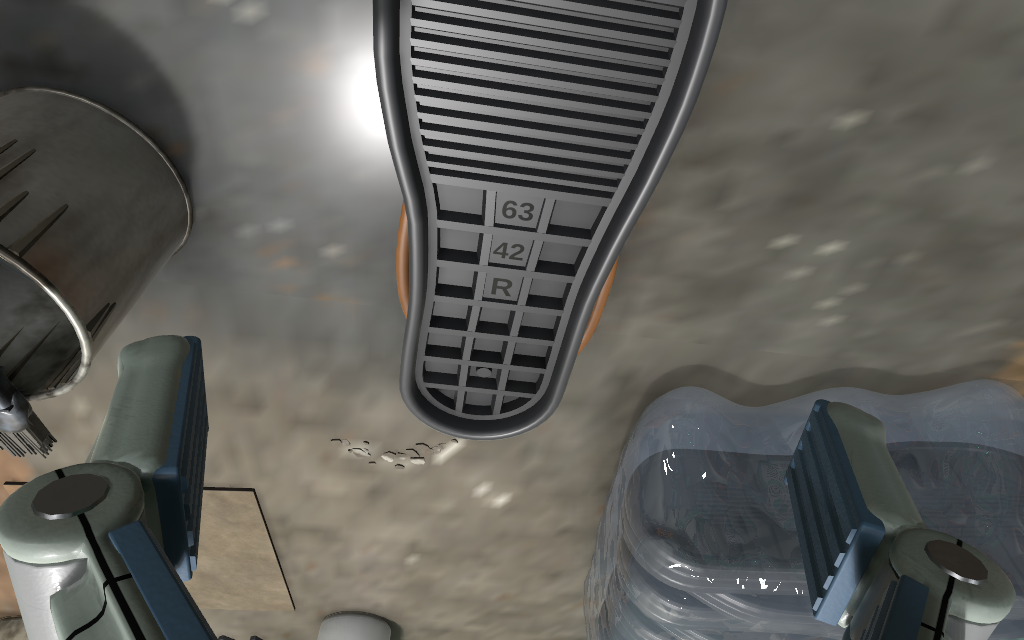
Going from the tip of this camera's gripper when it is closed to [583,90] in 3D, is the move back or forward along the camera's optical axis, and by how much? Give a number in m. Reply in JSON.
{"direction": "forward", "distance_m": 0.067}

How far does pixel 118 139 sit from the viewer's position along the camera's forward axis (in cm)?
23.8

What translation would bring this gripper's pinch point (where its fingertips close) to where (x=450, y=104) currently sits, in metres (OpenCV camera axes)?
(-0.022, -0.093, 0.070)

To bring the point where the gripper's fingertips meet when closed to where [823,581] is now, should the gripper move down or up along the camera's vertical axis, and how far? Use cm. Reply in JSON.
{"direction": "down", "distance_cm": 2.4}

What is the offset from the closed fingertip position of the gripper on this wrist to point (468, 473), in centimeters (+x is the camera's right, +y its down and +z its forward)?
(-3.2, 9.1, 29.4)

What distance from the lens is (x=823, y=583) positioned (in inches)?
3.85

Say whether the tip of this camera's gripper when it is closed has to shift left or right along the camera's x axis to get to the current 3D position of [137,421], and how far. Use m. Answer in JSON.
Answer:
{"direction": "left", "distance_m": 0.057}

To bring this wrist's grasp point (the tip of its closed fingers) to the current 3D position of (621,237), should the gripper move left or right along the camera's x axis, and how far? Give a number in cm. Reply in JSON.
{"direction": "right", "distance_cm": 4.0}

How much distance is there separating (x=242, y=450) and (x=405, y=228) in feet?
0.807

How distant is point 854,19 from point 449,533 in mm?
427

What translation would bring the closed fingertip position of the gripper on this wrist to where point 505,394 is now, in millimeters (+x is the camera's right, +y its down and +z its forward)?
(-4, 18, 172)

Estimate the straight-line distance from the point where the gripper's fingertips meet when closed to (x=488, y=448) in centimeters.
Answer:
28.3

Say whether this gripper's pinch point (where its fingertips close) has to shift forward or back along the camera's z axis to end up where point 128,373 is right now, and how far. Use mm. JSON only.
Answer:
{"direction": "back", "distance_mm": 25}

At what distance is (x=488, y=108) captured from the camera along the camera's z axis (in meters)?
0.197

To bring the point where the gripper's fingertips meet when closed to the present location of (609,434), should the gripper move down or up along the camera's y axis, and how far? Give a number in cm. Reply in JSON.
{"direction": "down", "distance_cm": 5.6}

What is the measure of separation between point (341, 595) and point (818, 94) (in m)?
0.561

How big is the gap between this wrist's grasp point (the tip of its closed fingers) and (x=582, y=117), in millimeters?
118

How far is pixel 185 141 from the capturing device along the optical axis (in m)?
0.253

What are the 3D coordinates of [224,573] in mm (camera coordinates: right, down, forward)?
(-259, 228, 524)

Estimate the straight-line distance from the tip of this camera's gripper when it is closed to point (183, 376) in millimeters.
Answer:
64
